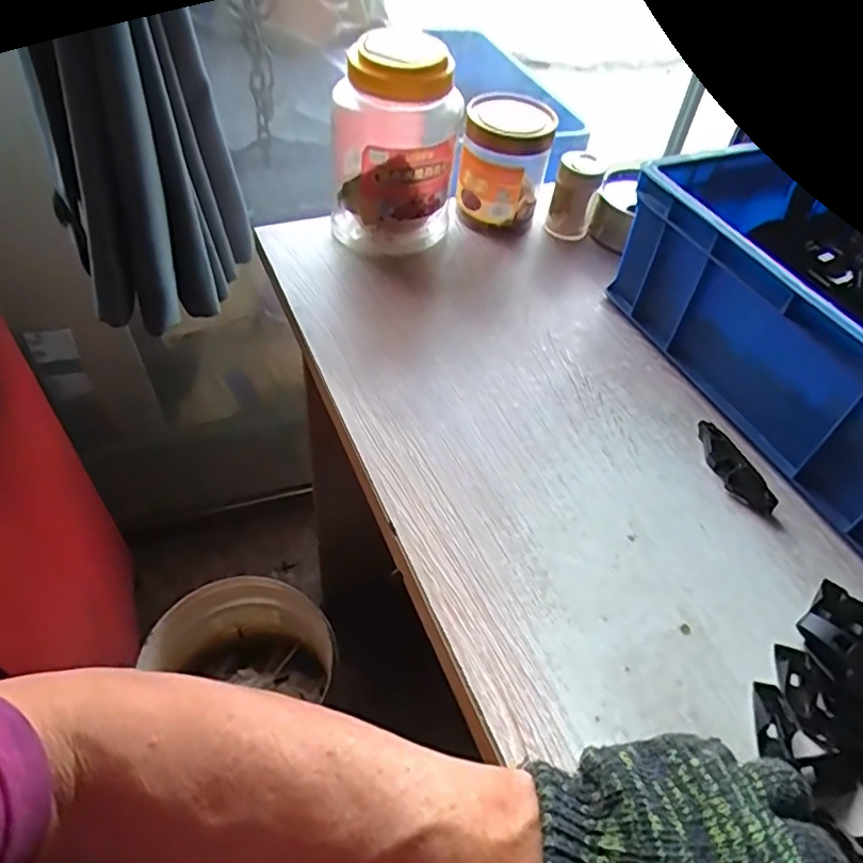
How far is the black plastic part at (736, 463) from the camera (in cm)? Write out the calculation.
Opposite edges: (697, 426), (772, 513)
Actual span ≈ 8.4 cm
Span in pixels = √((772 - 697)² + (513 - 426)²) = 115 px
Focal length ≈ 630 px
Depth = focal length × actual span / span in pixels = 630 × 8.4 / 115 = 46.0 cm
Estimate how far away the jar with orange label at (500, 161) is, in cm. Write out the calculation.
Opposite edges: (519, 94), (484, 225)
Actual span ≈ 13.4 cm
Span in pixels = √((519 - 484)² + (225 - 94)²) = 136 px
Depth = focal length × actual span / span in pixels = 630 × 13.4 / 136 = 62.1 cm
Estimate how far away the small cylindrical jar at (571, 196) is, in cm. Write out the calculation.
Opposite edges: (586, 151), (564, 241)
Actual span ≈ 9.4 cm
Span in pixels = √((586 - 564)² + (241 - 151)²) = 93 px
Depth = focal length × actual span / span in pixels = 630 × 9.4 / 93 = 63.7 cm
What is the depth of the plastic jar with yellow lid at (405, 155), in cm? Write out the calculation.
Opposite edges: (396, 27), (396, 256)
Actual span ≈ 21.3 cm
Span in pixels = 256 - 27 = 229 px
Depth = focal length × actual span / span in pixels = 630 × 21.3 / 229 = 58.6 cm
